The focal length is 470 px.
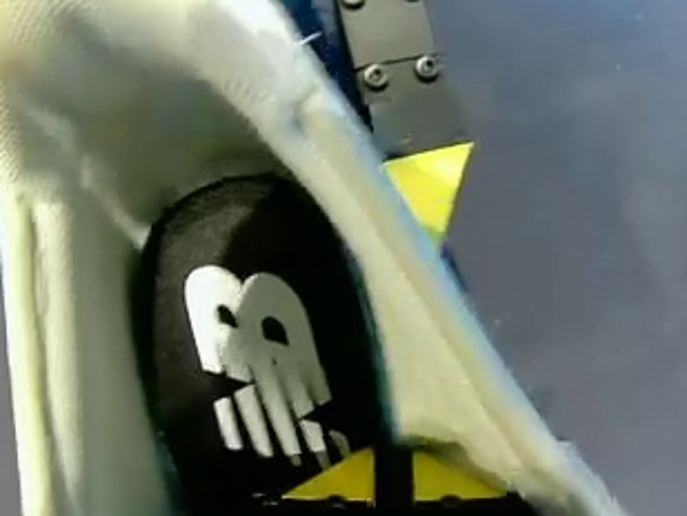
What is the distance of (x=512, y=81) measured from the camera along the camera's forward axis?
0.161 meters

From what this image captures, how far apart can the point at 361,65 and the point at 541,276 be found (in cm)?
9.2

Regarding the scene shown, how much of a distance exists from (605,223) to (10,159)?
0.170 m

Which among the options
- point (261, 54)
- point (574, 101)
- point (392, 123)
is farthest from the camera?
point (574, 101)

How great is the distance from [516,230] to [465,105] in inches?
1.94

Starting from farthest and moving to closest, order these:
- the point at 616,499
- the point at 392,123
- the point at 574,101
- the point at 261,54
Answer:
the point at 574,101
the point at 616,499
the point at 392,123
the point at 261,54

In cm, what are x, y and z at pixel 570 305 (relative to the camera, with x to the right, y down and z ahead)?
(7.5, 1.6, 14.2)

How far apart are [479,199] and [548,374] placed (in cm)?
6.3

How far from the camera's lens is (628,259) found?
0.144m

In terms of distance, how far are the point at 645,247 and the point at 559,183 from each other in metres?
0.041

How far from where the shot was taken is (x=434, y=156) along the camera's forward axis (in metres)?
0.097

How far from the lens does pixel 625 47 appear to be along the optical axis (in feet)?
0.538

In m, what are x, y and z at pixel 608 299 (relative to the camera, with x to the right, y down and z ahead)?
(0.090, 0.014, 0.142)

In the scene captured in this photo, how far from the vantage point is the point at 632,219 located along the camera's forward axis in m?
0.147

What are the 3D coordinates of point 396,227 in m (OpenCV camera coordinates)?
(0.008, -0.004, 0.067)

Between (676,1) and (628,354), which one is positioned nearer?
(628,354)

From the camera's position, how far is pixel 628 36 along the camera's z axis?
6.51 inches

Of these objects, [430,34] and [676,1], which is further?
[676,1]

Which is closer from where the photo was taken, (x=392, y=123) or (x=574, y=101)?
(x=392, y=123)

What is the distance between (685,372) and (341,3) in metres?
0.164

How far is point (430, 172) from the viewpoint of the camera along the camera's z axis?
0.321ft

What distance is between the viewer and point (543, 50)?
16.4 centimetres

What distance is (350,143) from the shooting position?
6.3 centimetres
